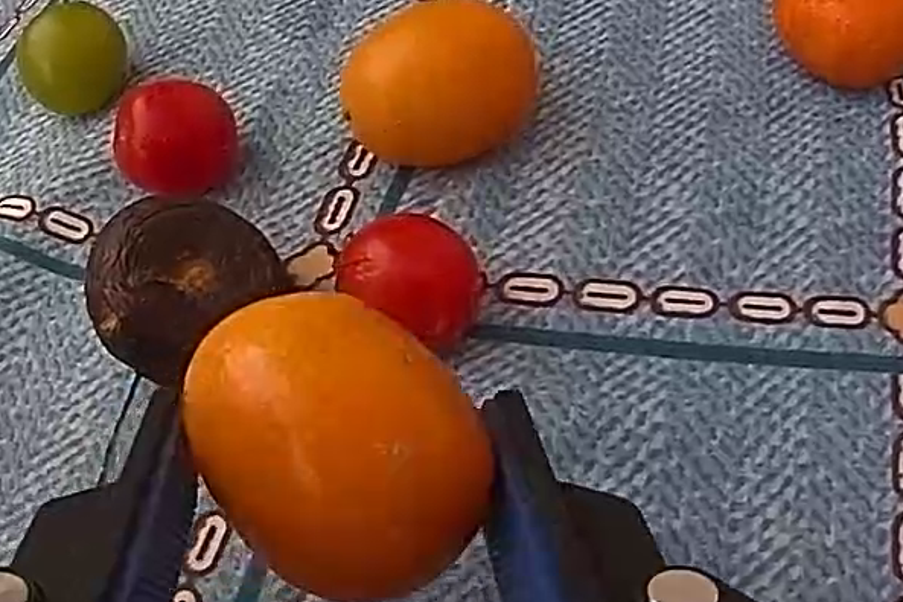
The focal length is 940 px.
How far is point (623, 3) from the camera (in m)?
0.239
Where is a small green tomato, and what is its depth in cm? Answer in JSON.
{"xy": [72, 55], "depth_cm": 23.5}
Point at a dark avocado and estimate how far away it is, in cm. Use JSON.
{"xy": [178, 282], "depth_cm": 17.8}
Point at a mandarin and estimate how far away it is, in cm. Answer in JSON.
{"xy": [850, 5], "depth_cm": 18.5}
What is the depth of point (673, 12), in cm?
23.3
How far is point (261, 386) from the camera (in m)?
0.105
